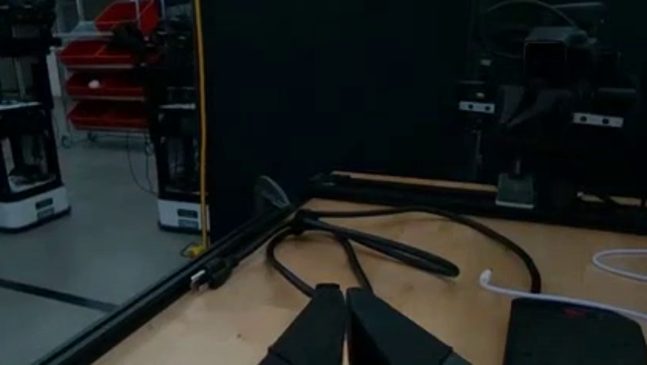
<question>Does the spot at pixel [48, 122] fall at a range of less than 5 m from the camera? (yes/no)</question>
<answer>yes</answer>
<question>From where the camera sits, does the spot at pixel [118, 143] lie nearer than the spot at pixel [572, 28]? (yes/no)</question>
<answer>no</answer>
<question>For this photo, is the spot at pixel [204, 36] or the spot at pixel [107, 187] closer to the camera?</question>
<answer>The spot at pixel [204, 36] is nearer the lens.</answer>
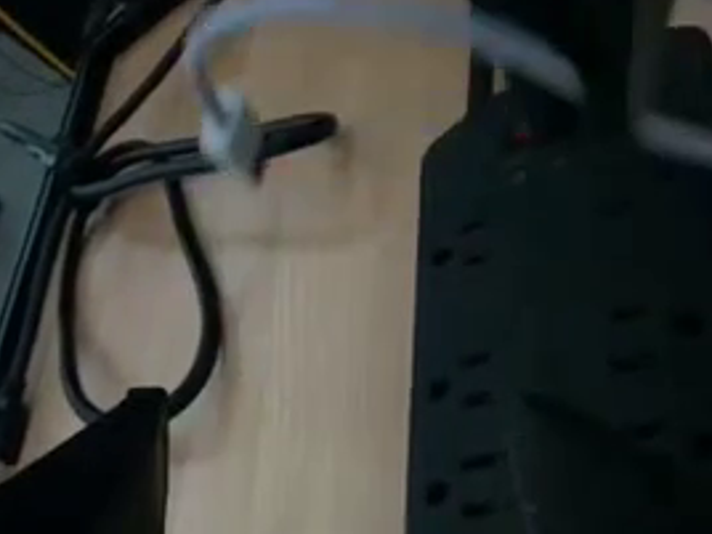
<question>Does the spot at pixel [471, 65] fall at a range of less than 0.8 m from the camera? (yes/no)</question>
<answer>yes</answer>
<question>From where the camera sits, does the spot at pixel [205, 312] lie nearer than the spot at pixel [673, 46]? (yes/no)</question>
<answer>no</answer>
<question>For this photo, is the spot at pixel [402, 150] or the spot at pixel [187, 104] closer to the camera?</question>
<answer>The spot at pixel [402, 150] is nearer the lens.</answer>
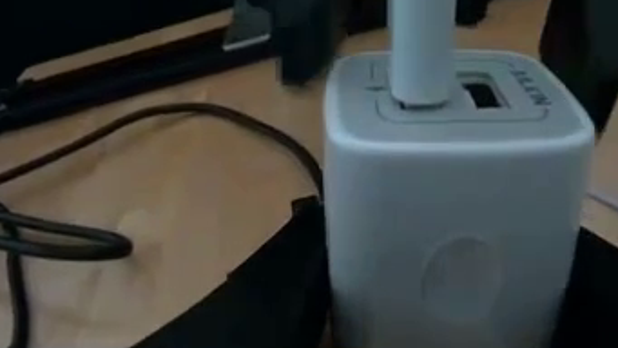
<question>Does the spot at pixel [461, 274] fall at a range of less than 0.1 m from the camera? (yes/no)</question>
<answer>yes</answer>
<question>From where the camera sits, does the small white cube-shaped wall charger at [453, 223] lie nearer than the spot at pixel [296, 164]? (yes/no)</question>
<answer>yes</answer>
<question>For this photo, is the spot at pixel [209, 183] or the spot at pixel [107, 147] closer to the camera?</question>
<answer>The spot at pixel [209, 183] is nearer the lens.</answer>
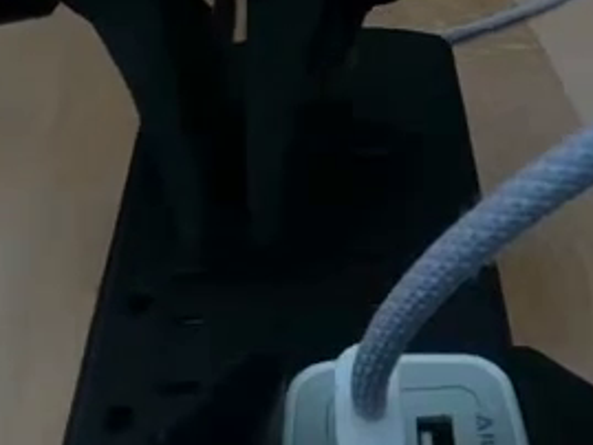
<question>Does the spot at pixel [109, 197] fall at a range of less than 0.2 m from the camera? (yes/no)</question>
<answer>no</answer>
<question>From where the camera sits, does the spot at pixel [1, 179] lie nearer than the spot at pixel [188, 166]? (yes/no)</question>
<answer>no</answer>
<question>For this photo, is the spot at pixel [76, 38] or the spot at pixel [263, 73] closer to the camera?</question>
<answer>The spot at pixel [263, 73] is nearer the lens.</answer>
